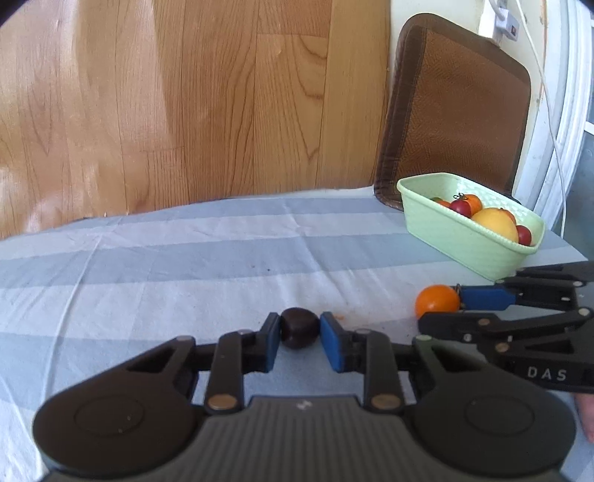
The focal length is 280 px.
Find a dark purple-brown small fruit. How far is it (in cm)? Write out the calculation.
Location: (299, 327)
Edge pixels: (300, 307), (300, 349)
Size in pixels = 349 - 307 = 42 px
Real size: about 2.4 cm
Depth = focal length * real size / size in pixels = 280 * 2.4 / 42 = 16.0 cm
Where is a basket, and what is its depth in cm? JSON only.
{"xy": [456, 237], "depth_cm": 24.5}
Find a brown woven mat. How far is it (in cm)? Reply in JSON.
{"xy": [456, 111], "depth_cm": 35.1}
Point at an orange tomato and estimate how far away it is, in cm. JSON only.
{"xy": [436, 301], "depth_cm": 16.9}
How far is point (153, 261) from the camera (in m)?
0.221
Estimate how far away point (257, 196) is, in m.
0.369
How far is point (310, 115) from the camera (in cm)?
32.8
